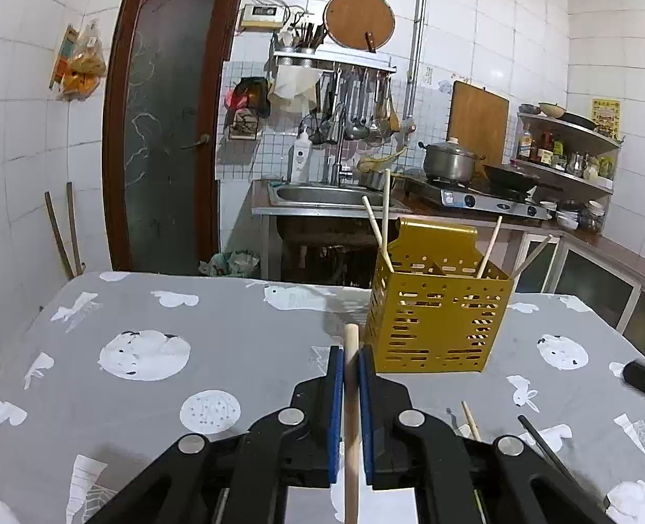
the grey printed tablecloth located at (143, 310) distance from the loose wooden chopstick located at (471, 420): 0.439 m
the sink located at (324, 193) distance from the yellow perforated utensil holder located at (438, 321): 1.050 m
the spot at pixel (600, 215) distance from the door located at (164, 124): 2.529 m
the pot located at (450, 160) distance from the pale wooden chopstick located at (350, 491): 1.402 m
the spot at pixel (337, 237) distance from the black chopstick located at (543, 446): 1.005 m
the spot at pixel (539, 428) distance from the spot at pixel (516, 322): 0.238 m
